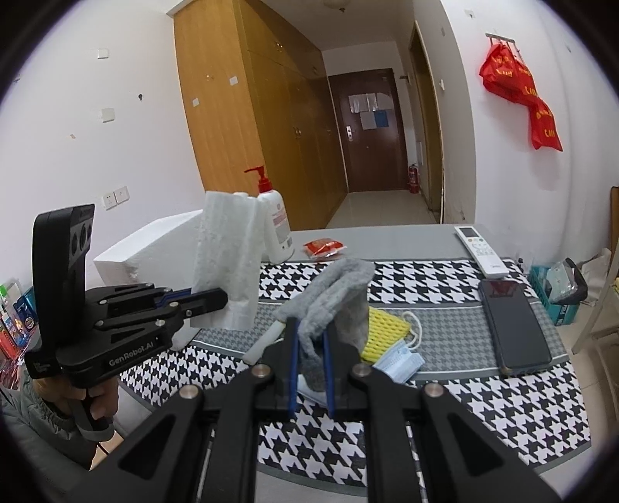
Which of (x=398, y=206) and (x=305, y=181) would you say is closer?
(x=305, y=181)

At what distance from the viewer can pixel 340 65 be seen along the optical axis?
2.761 metres

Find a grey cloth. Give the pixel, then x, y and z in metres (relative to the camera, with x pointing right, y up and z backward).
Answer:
[337, 294], at (0.014, -0.016, -0.119)

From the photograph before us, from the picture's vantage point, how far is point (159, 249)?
0.891 ft

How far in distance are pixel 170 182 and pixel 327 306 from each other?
1.671 m

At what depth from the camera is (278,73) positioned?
1520mm

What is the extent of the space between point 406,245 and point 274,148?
142.2 centimetres

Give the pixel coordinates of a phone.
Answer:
[515,325]

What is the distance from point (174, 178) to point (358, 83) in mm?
3160

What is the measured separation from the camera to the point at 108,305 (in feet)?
0.457

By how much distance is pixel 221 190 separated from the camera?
64.46 inches

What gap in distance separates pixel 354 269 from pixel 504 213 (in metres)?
1.416

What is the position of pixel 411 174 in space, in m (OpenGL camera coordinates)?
(1.561, 1.368, -3.245)

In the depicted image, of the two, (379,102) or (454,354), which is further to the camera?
(379,102)

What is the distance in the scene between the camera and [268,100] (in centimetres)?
142.2

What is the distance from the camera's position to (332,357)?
0.284 ft

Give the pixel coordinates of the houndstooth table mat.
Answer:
[503,410]

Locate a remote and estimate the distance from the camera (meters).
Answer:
[480,252], 0.339 meters

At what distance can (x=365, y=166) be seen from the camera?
3564 millimetres

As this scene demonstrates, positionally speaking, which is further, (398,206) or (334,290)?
(398,206)

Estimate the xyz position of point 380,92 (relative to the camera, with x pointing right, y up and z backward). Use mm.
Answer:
(1095, 2639, -2839)
